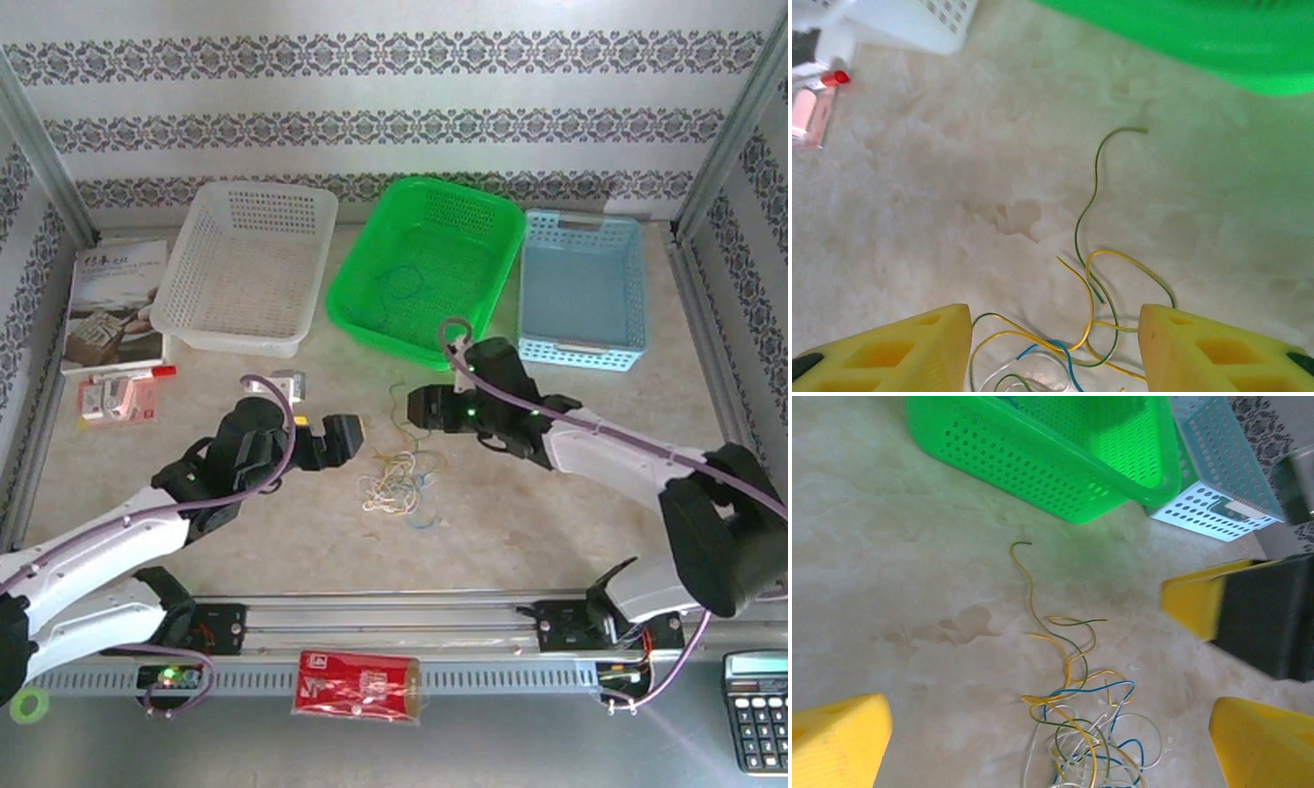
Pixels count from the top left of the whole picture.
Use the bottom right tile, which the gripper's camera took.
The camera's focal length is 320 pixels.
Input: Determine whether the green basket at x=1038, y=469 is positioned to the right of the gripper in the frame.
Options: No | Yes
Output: No
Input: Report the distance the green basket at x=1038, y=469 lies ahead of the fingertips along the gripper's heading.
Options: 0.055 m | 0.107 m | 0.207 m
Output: 0.207 m
